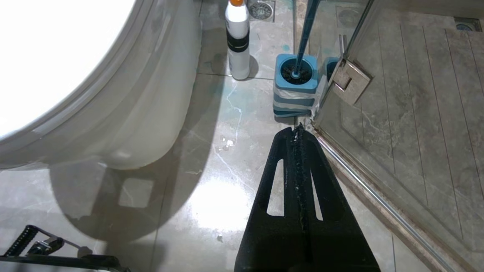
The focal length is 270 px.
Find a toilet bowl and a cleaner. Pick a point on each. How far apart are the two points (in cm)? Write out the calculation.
Toilet bowl: at (99, 57), depth ≈ 31.9 cm
Cleaner: at (238, 26), depth ≈ 62.9 cm
Difference across the image ≈ 22.3 cm
Depth difference = 62.9 - 31.9 = 31.0 cm
Straight-line distance = sqrt(difference across the image^2 + depth difference^2) = sqrt(22.3^2 + 31.0^2) = 38.2 cm
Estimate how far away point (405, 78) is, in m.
0.417
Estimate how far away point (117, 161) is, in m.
0.665
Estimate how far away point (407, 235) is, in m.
0.635
